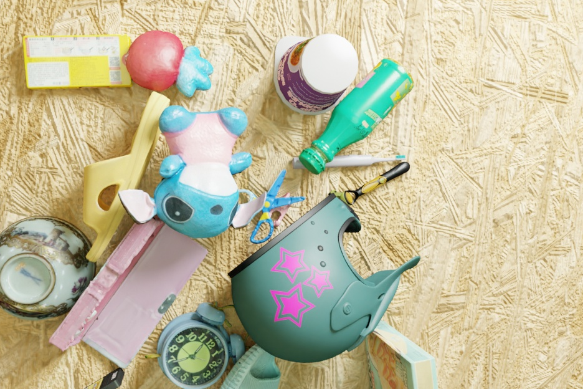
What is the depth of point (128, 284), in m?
0.800
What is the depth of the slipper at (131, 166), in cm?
83.5
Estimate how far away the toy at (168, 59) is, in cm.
85.3
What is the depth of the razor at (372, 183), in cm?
93.1
